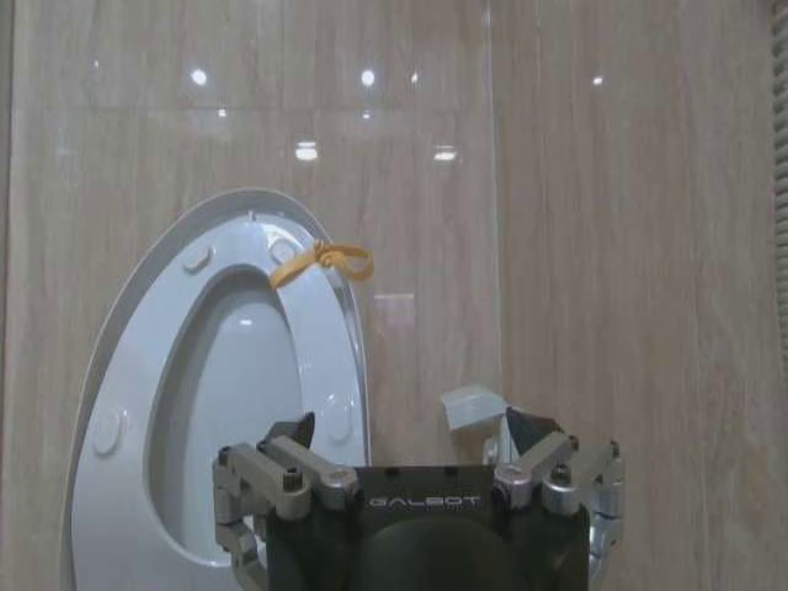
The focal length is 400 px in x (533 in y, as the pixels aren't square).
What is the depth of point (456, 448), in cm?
90.3
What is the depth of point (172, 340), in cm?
57.5
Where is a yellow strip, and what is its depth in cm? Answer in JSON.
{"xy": [333, 255], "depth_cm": 59.3}
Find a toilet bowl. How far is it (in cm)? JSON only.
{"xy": [209, 356], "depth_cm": 60.4}
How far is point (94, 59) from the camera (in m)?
0.914
